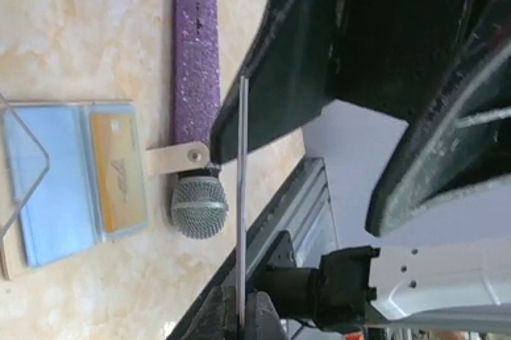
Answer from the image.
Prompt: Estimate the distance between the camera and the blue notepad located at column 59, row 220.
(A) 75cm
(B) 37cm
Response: (B) 37cm

